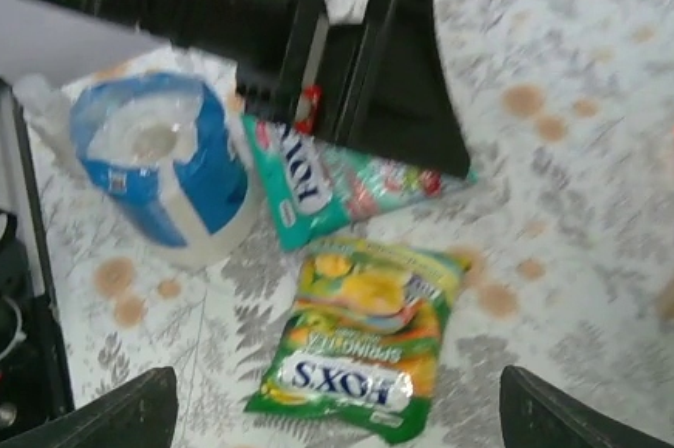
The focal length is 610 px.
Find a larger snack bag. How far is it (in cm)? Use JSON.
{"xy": [360, 345], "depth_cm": 45.2}
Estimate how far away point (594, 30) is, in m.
0.582
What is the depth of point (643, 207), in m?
0.496
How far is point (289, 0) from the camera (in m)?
0.252
